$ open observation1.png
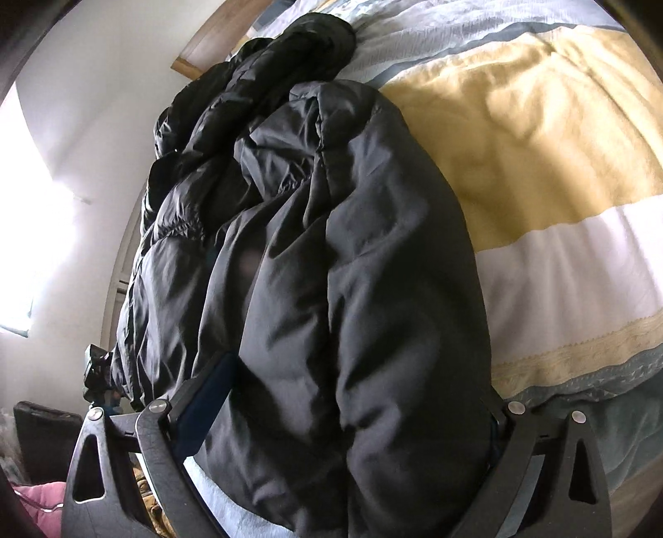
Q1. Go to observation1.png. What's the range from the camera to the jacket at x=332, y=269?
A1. Roughly 89 mm

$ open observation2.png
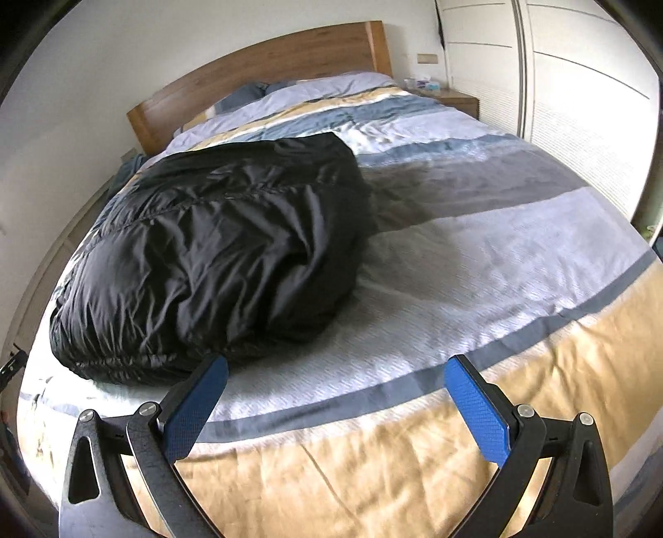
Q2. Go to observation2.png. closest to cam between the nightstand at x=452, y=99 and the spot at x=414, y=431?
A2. The spot at x=414, y=431

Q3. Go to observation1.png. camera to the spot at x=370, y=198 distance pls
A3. Roughly 87 mm

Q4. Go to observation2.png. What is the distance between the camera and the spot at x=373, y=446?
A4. Roughly 178 mm

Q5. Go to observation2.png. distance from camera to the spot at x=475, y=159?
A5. Roughly 428 mm

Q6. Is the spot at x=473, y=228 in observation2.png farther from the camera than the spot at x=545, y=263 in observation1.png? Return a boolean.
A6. True

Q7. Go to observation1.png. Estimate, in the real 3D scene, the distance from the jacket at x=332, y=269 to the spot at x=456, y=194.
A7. Roughly 84 mm

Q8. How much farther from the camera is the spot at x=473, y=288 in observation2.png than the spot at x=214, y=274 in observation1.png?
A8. 108 mm

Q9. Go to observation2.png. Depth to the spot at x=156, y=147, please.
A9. Roughly 1406 mm

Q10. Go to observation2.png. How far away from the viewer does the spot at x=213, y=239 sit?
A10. Roughly 221 mm

